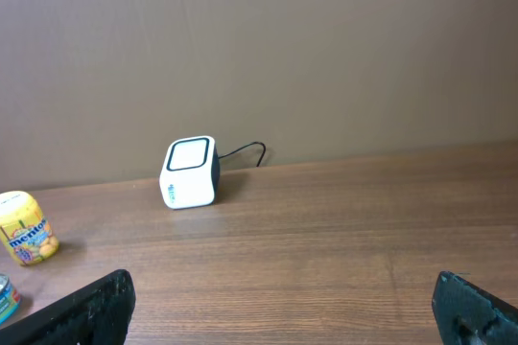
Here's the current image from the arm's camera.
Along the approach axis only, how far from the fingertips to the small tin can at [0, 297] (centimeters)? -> 19
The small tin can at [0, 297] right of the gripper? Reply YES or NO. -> NO.
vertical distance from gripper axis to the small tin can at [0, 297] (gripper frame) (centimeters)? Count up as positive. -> -21
